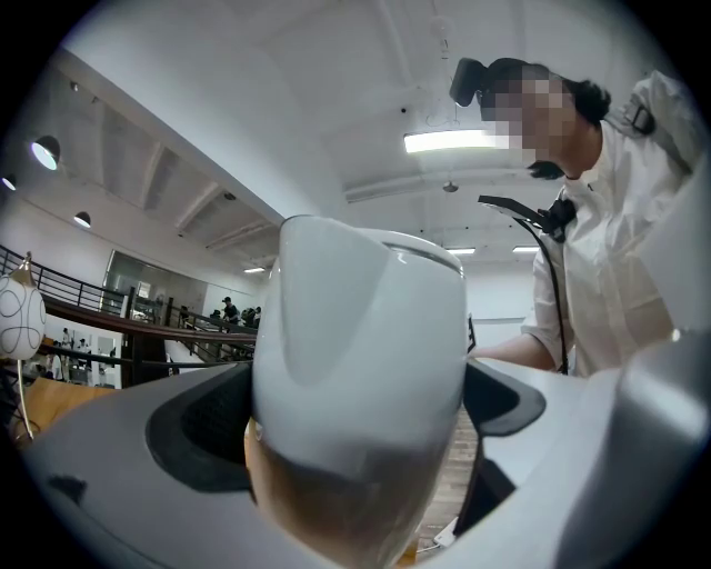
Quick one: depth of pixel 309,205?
79.2 in
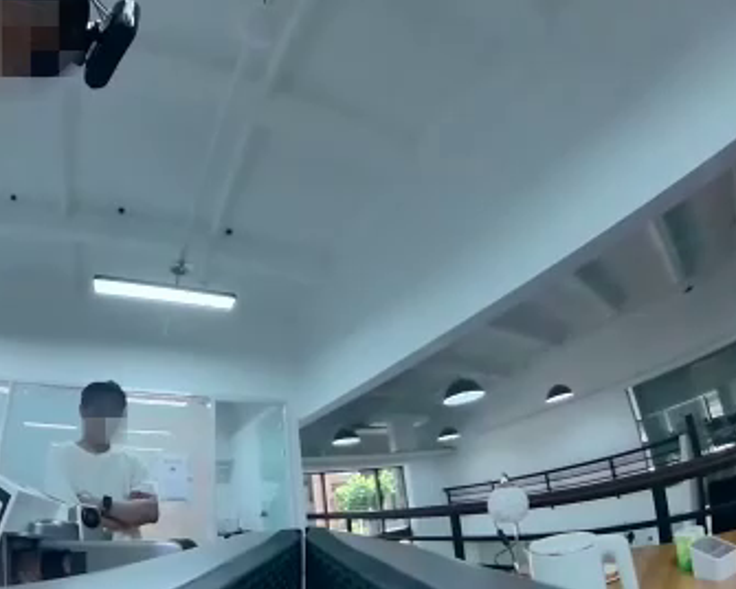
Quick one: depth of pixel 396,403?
275.6 in
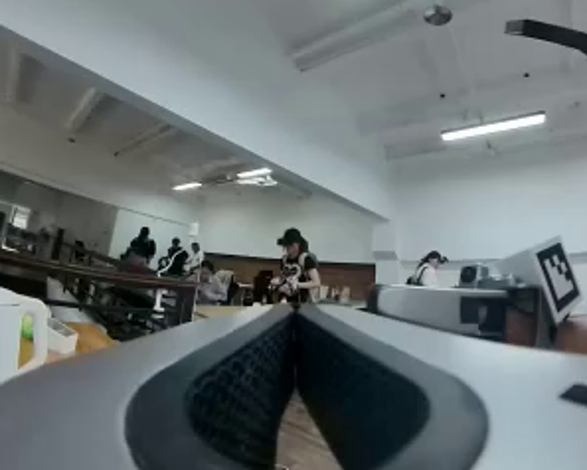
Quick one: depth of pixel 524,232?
150.4 in
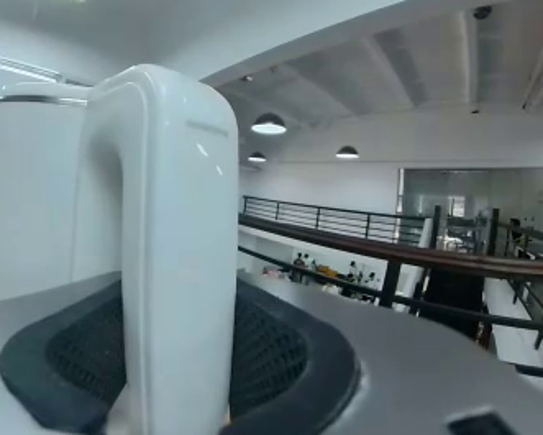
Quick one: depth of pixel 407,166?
243.8 in
